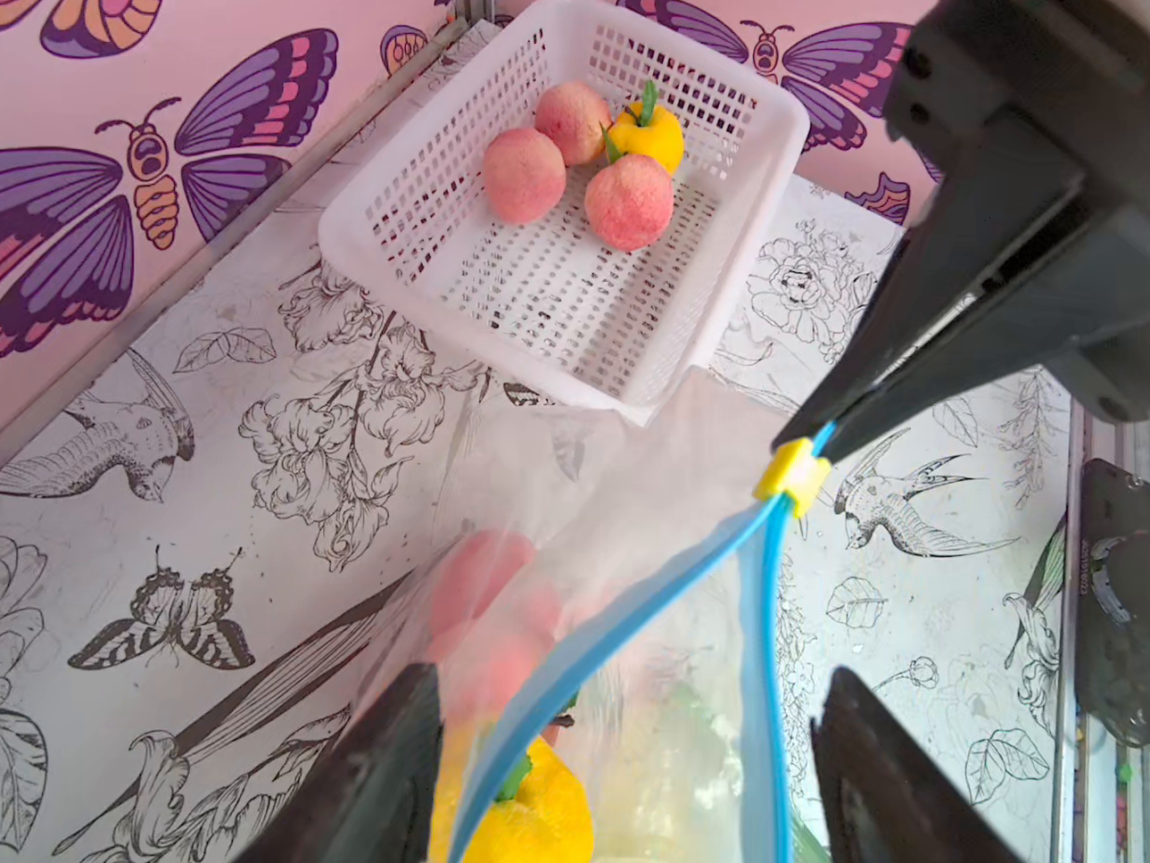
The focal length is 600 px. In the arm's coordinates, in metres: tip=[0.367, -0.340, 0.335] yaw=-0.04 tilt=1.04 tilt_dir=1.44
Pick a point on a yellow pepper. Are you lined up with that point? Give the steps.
Yellow pepper: at (533, 826)
Spot straight below the gripper: (552, 747)
Gap right in the image: about -0.012 m
Gap up in the image: about -0.024 m
Image right, in the arm's axes = (cos(yaw), sin(yaw)) = (cos(-0.04), sin(-0.04)) = (0.999, -0.040)
Image up, in the arm's axes = (-sin(yaw), cos(yaw)) = (0.040, 0.999)
Move = gap right * image right + gap up * image up = -0.012 * (0.999, -0.040) + (-0.024) * (0.040, 0.999) = (-0.013, -0.023) m
Target = tip + move = (0.367, -0.340) + (-0.013, -0.023) = (0.354, -0.363) m
Length of the move = sqrt((-0.013)^2 + (-0.023)^2) = 0.026 m
Lined up (within 0.02 m)? 0.026 >= 0.02, so no
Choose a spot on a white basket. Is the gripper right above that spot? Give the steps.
White basket: at (434, 141)
Spot straight below the gripper: (552, 747)
Gap right in the image: about -0.117 m
Gap up in the image: about 0.366 m
Image right, in the arm's axes = (cos(yaw), sin(yaw)) = (cos(-0.04), sin(-0.04)) = (0.999, -0.040)
Image up, in the arm's axes = (-sin(yaw), cos(yaw)) = (0.040, 0.999)
Move = gap right * image right + gap up * image up = -0.117 * (0.999, -0.040) + 0.366 * (0.040, 0.999) = (-0.102, 0.370) m
Target = tip + move = (0.367, -0.340) + (-0.102, 0.370) = (0.265, 0.030) m
Length of the move = sqrt((-0.102)^2 + 0.370^2) = 0.384 m
Lined up (within 0.02 m)? 0.384 >= 0.02, so no
